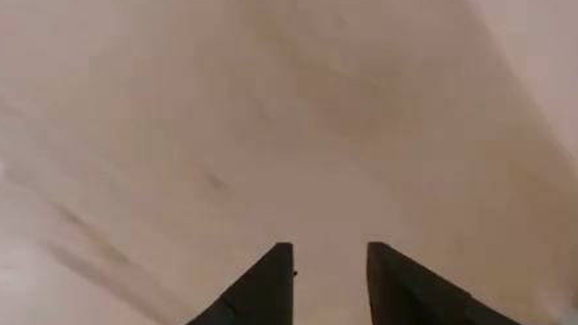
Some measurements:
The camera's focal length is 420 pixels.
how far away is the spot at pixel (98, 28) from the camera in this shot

12.2 centimetres.

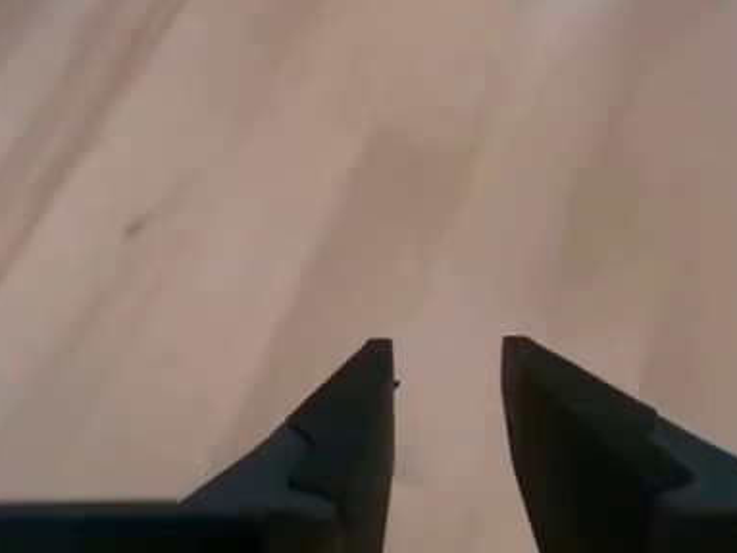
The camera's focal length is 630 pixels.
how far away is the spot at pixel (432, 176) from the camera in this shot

26.4 centimetres.

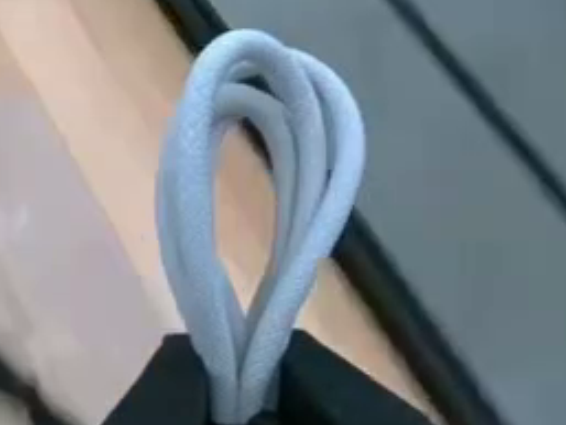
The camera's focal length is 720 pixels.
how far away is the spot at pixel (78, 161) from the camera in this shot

37.3 centimetres.

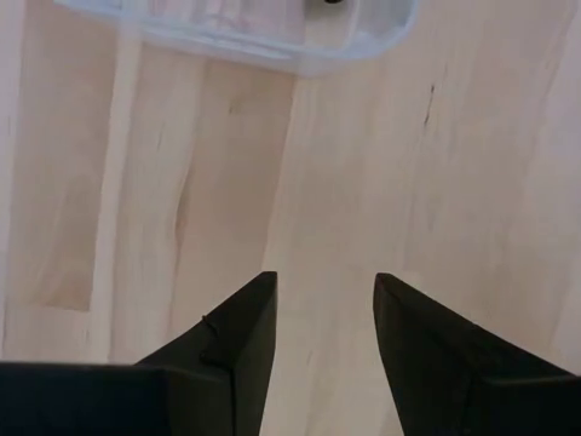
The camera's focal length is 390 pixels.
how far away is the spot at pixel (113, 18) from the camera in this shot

20.3 centimetres.

